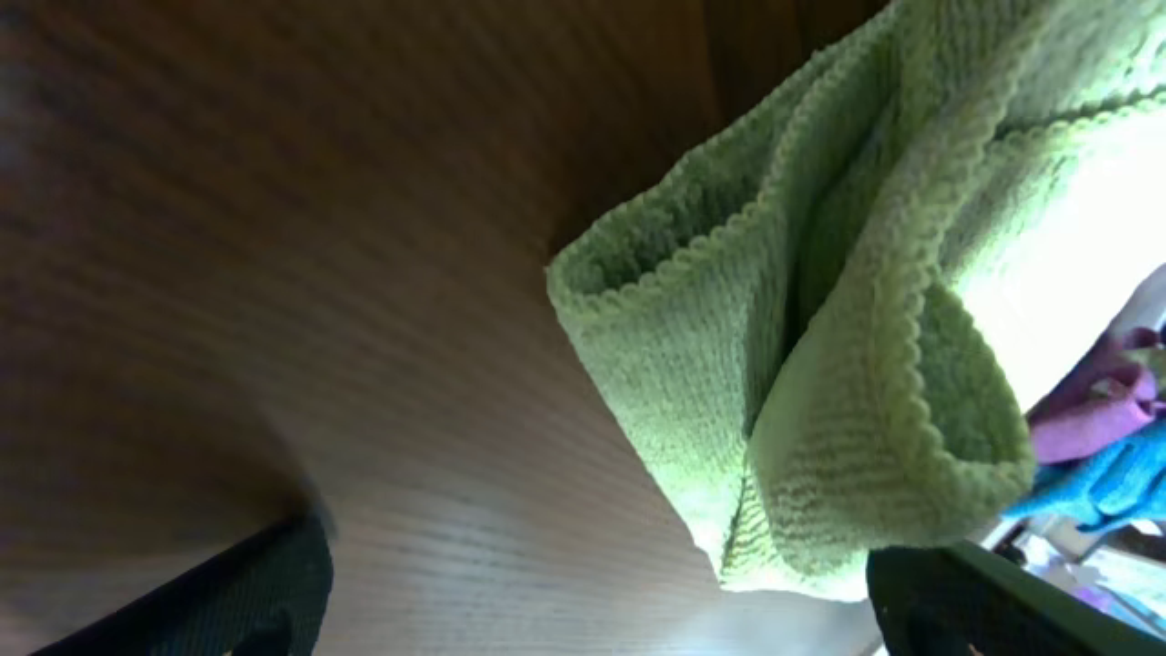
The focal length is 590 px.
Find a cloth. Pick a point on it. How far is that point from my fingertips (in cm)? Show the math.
Where the fingertips would meet: pixel (581, 538), depth ≈ 9.5 cm
Cloth: pixel (871, 230), depth ≈ 7.2 cm
Forward = object depth - fingertip depth = 7.2 - 9.5 = -2.3 cm
Right of the fingertips ≈ 3.6 cm
Down from the fingertips ≈ -4.6 cm
Total distance = √(forward² + right² + down²) = √((-2.3)² + 3.6² + (-4.6)²) = 6.3 cm
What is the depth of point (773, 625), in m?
0.380
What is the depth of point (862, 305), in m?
0.071
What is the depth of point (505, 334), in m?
0.098
